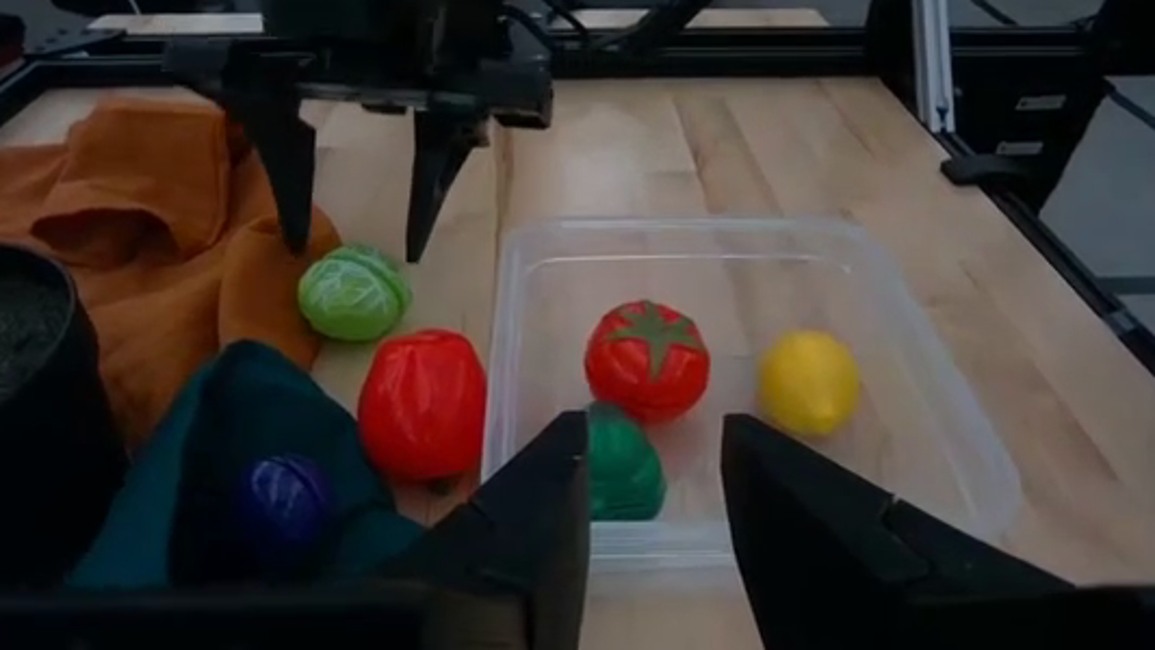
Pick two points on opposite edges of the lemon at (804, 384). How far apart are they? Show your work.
Real span: about 4.3 cm
Endpoints: (759, 384), (861, 384)
Apparent span = 861 - 759 = 102 px
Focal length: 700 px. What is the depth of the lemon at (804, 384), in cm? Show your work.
Distance = focal length * real span / apparent span = 700 * 4.3 / 102 = 29.5 cm
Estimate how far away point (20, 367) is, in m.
0.228
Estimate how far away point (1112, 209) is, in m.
2.224
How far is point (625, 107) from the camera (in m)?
0.579
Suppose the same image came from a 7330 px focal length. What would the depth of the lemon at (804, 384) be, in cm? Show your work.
Distance = focal length * real span / apparent span = 7330 * 4.3 / 102 = 309.0 cm
